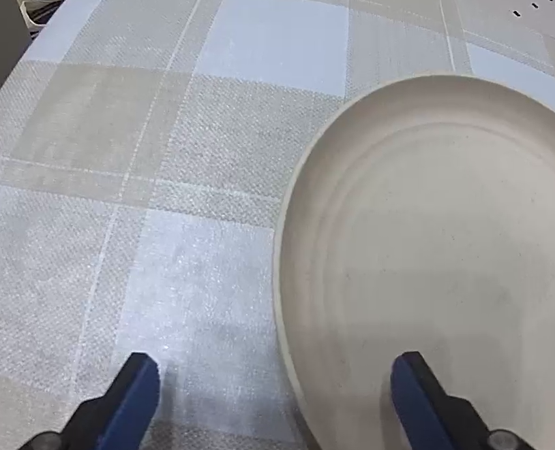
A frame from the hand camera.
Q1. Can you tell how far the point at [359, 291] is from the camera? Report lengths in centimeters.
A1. The depth is 15.0 centimeters.

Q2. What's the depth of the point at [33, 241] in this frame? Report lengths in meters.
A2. It's 0.143 meters away.

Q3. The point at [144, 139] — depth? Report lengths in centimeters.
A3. 16.7 centimeters from the camera.

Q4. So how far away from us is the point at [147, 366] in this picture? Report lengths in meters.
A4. Close to 0.105 meters.

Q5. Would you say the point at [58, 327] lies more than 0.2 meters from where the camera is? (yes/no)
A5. No

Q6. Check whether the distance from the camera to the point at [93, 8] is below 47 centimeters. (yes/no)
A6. Yes

